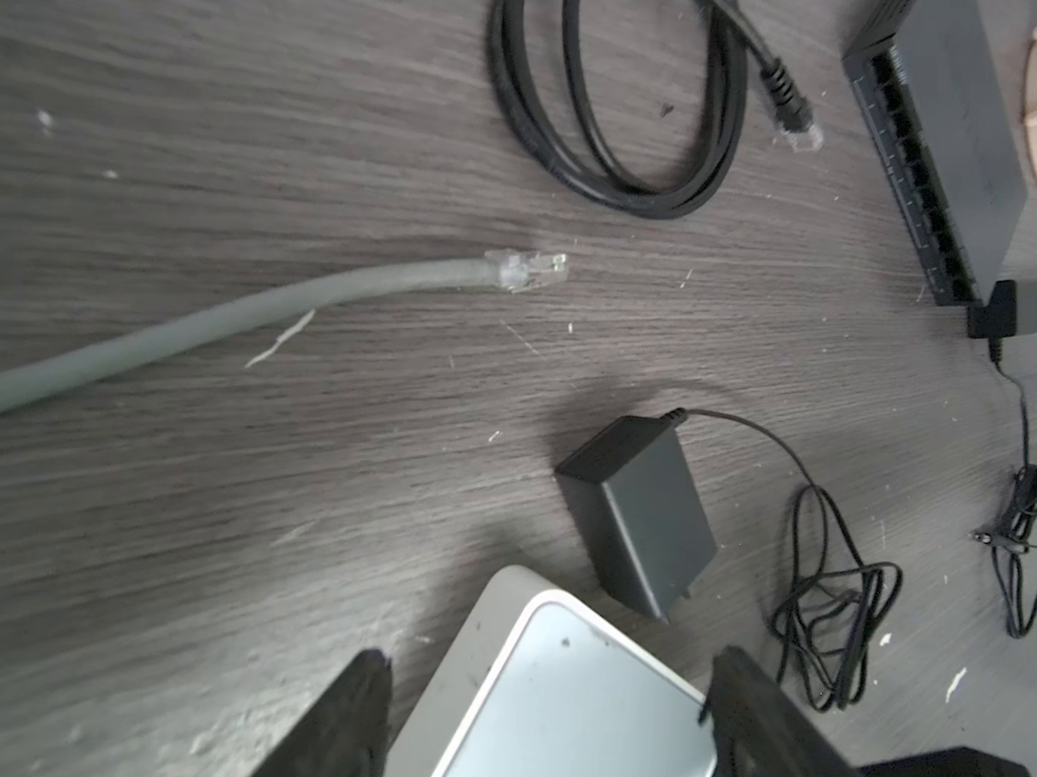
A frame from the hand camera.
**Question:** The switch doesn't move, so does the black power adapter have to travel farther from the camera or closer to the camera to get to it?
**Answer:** farther

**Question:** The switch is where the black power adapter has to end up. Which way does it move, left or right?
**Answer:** right

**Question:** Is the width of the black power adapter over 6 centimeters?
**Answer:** No

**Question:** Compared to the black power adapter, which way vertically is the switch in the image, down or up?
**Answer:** up

